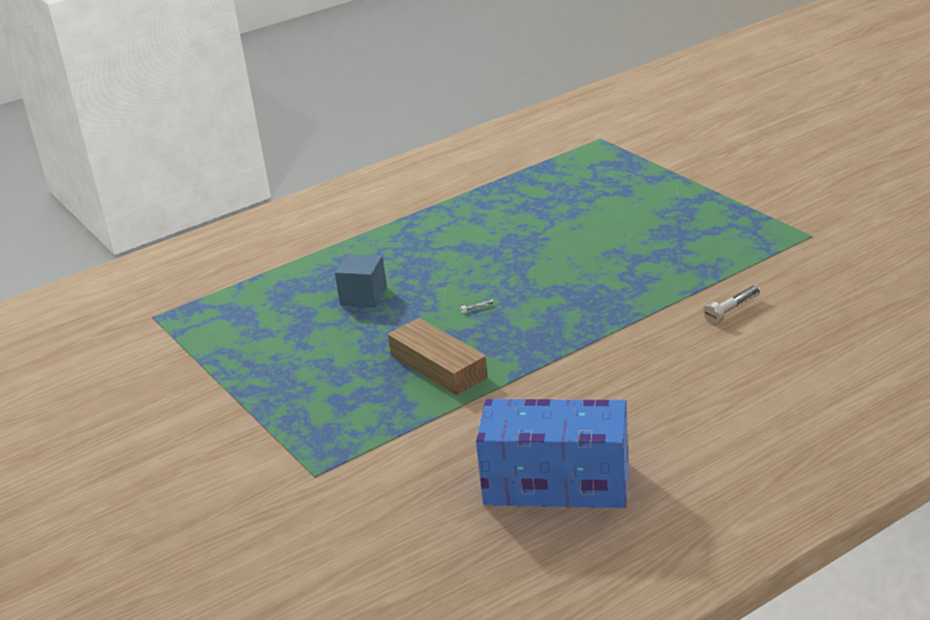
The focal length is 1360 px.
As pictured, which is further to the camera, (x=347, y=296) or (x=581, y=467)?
(x=347, y=296)

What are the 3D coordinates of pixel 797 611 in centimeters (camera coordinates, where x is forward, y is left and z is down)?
(228.5, -56.0, 50.8)

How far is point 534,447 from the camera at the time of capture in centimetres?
115.3

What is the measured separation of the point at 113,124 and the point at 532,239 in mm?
2141

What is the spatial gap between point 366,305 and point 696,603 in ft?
1.87

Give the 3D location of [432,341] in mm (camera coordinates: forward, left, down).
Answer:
(1379, 33, 32)

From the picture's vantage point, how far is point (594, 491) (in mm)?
1170

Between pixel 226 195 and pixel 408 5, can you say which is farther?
pixel 408 5

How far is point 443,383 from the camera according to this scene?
1351 mm

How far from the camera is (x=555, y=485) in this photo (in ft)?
3.85

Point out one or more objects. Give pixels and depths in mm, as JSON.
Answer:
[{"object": "box", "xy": [553, 452], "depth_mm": 1154}, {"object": "cube", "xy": [360, 280], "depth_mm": 1484}]

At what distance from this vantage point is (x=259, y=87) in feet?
14.88

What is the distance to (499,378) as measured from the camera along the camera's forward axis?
4.459 ft

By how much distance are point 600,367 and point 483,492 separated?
233mm

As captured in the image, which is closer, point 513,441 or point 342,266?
point 513,441

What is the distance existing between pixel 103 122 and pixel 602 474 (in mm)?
2582

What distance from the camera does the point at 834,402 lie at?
1.27m

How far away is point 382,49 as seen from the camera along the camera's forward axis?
472.7cm
